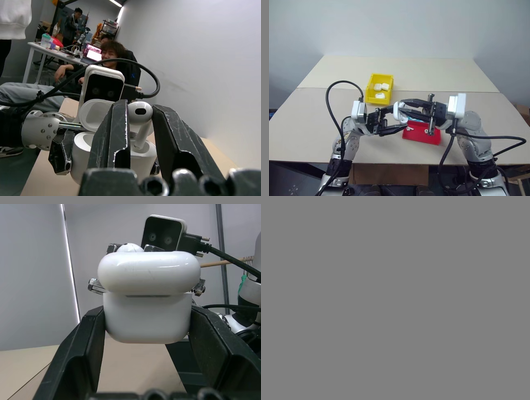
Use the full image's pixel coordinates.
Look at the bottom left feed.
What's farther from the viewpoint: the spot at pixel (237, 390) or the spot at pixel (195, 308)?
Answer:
spot at pixel (195, 308)
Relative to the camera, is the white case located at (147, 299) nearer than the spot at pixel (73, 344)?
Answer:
No.
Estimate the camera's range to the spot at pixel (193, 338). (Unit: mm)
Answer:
85
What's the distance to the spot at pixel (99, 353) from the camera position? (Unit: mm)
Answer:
79
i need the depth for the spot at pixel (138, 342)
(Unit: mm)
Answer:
90
